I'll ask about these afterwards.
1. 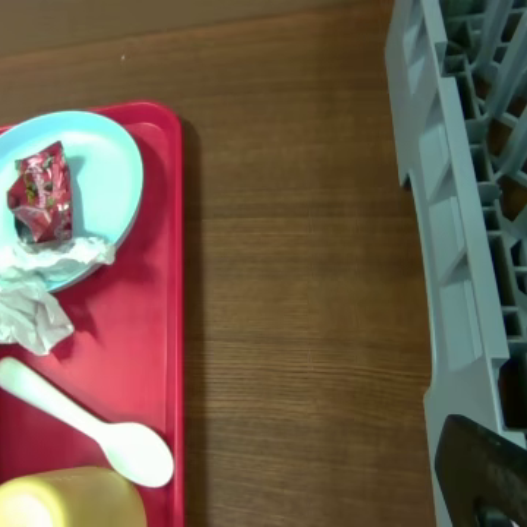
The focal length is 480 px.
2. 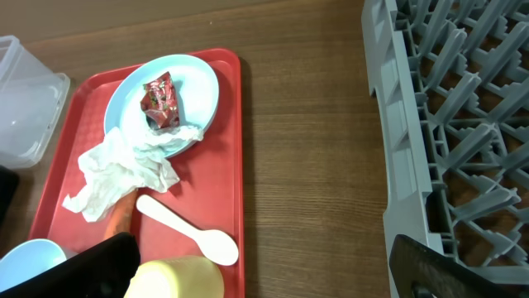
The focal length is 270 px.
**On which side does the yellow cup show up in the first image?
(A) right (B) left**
B

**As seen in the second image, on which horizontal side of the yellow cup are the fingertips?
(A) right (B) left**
A

